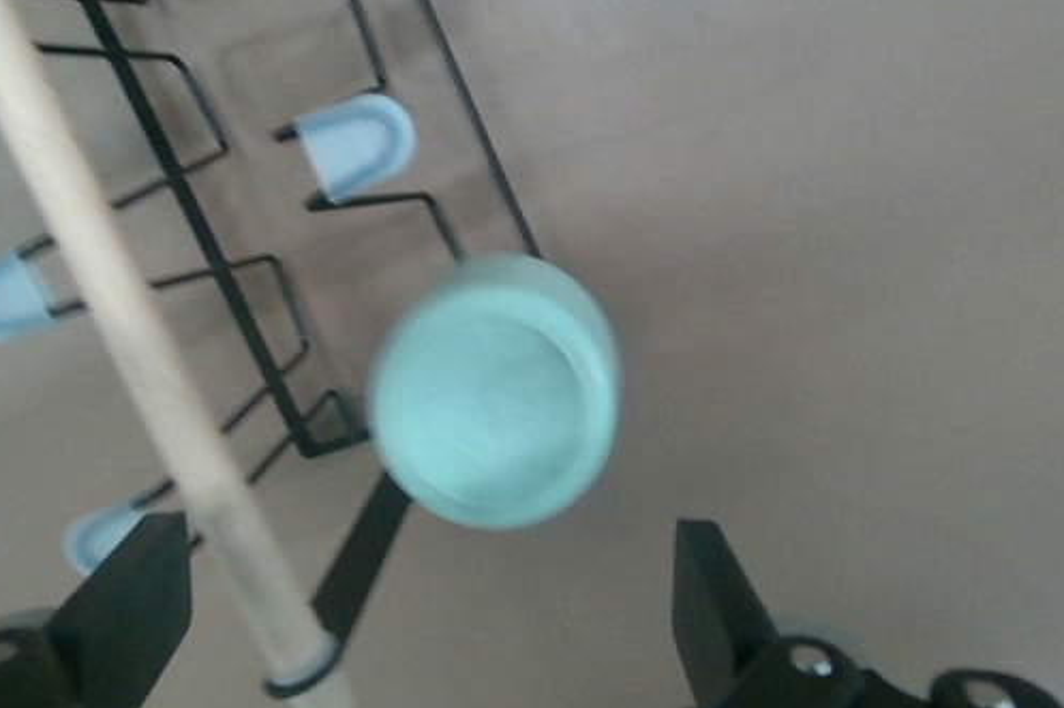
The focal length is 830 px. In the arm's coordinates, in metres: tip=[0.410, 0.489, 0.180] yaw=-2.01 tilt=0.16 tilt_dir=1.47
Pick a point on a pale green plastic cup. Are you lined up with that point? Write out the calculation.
Pale green plastic cup: pixel (493, 392)
Spot straight below the gripper: (473, 449)
Offset right in the picture: about 0.005 m
Offset up in the picture: about 0.015 m
Picture right, in the arm's axes = (cos(yaw), sin(yaw)) = (cos(-2.01), sin(-2.01)) = (-0.425, -0.905)
Picture up, in the arm's axes = (-sin(yaw), cos(yaw)) = (0.905, -0.425)
Move = offset right * picture right + offset up * picture up = 0.005 * (-0.425, -0.905) + 0.015 * (0.905, -0.425) = (0.011, -0.011) m
Target = tip + move = (0.410, 0.489) + (0.011, -0.011) = (0.421, 0.478) m
Length of the move = sqrt(0.011^2 + (-0.011)^2) = 0.016 m
Lined up (within 0.02 m)? 0.016 < 0.02, so yes
